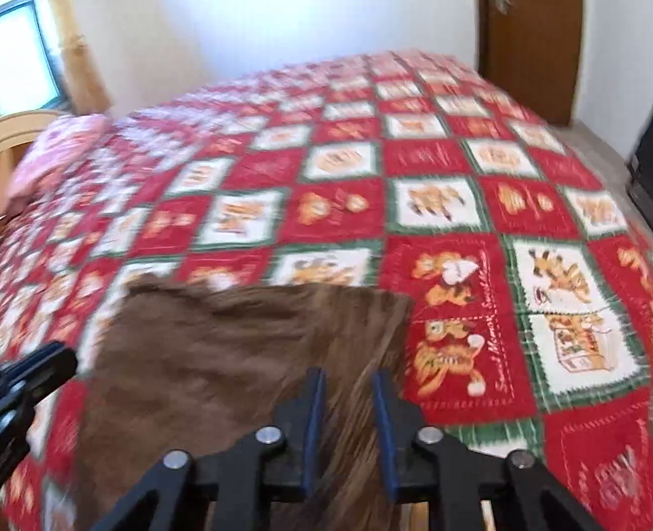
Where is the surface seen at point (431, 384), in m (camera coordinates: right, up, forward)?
(0.058, -0.065, 0.153)

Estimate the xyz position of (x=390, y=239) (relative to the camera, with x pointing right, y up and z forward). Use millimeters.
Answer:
(50, 21, 237)

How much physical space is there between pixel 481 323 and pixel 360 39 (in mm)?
2123

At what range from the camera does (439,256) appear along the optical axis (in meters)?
0.216

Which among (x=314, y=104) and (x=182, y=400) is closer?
(x=182, y=400)

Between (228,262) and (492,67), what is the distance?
2.194 m

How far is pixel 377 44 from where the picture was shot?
1633 millimetres

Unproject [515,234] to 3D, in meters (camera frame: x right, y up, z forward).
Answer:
(0.155, 0.029, 0.219)

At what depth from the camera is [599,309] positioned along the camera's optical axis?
154 millimetres

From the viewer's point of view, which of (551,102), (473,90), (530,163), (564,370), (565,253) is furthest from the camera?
(551,102)

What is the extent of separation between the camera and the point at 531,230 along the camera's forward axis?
21.9cm

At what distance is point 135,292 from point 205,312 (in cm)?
6.8

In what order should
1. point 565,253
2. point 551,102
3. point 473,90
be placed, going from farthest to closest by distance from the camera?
point 551,102 → point 473,90 → point 565,253

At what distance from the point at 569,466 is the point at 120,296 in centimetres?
37.9

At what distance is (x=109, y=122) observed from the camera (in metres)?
1.172

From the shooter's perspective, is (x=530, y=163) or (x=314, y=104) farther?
(x=314, y=104)

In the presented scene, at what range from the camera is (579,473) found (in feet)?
0.296

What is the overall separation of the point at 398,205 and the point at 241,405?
0.208m

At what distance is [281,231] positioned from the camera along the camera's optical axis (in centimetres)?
26.9

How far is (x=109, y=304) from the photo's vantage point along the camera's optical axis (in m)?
0.251

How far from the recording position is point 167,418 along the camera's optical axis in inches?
5.27

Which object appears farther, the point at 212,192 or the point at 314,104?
the point at 314,104

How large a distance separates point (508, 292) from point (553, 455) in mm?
113
